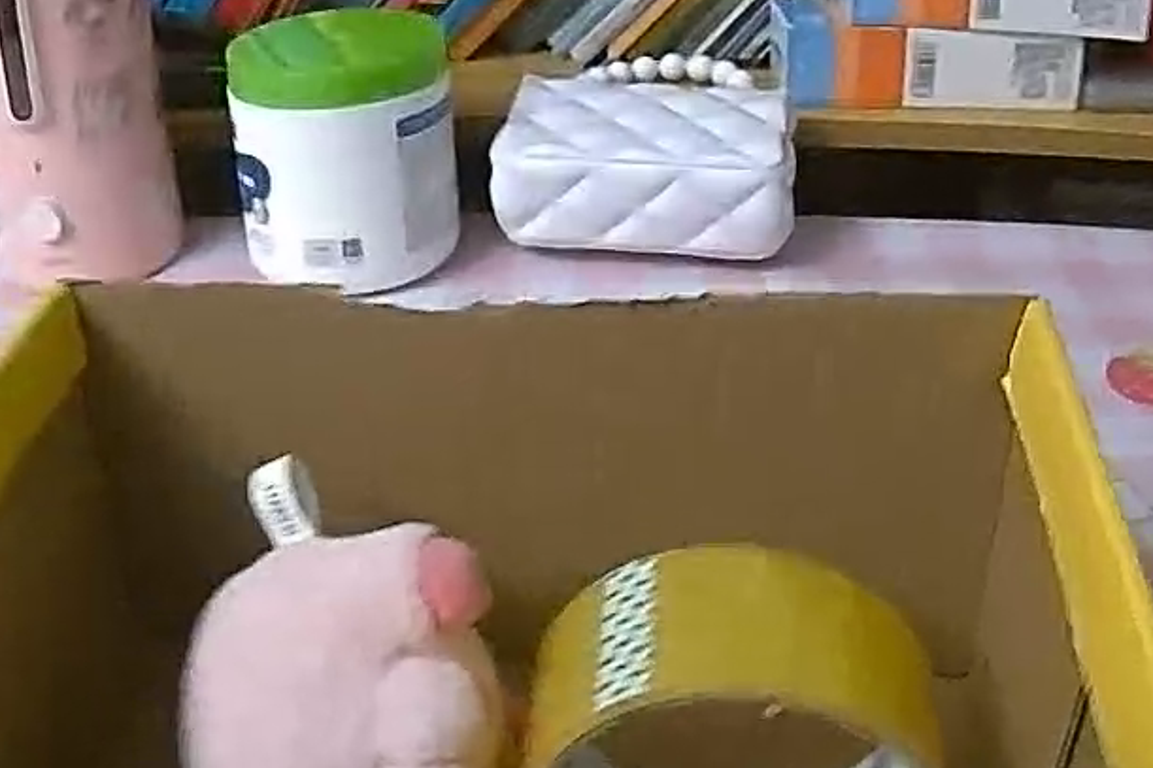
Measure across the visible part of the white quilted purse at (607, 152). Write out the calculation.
Actual span ≈ 12.7 cm
Opposite edges: (491, 146), (795, 164)
Apparent span = sqrt((795 - 491)^2 + (164 - 146)^2) = 305 px
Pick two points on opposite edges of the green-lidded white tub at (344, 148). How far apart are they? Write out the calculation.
Actual span ≈ 9.0 cm
Opposite edges: (236, 161), (452, 144)
Apparent span = sqrt((452 - 236)^2 + (161 - 144)^2) = 217 px
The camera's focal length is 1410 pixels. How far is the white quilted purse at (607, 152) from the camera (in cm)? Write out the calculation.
Depth = focal length * actual span / apparent span = 1410 * 12.7 / 305 = 58.7 cm
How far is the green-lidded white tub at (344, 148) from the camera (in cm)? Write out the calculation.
Depth = focal length * actual span / apparent span = 1410 * 9.0 / 217 = 58.5 cm
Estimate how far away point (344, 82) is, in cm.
53.7
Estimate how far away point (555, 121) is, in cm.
59.3
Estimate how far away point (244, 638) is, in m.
0.304
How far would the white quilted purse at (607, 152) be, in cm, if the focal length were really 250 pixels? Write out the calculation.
Depth = focal length * actual span / apparent span = 250 * 12.7 / 305 = 10.4 cm
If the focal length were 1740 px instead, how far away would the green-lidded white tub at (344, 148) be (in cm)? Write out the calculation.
Depth = focal length * actual span / apparent span = 1740 * 9.0 / 217 = 72.2 cm
